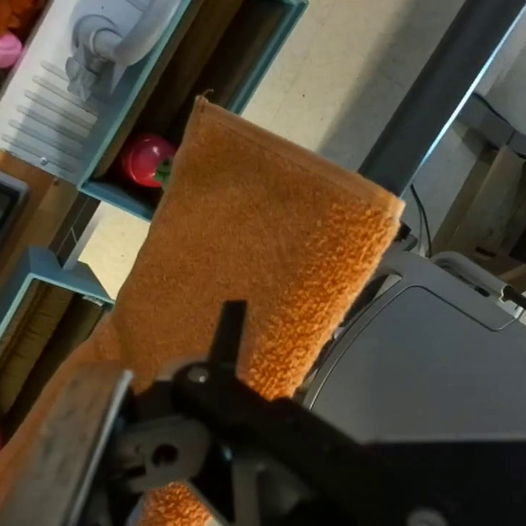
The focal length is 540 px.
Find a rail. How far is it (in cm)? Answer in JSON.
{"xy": [443, 95], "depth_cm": 20.8}
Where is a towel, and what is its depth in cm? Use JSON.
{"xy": [254, 226], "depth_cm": 22.4}
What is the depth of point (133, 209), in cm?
49.7
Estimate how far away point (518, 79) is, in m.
1.564
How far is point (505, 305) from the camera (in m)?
1.081
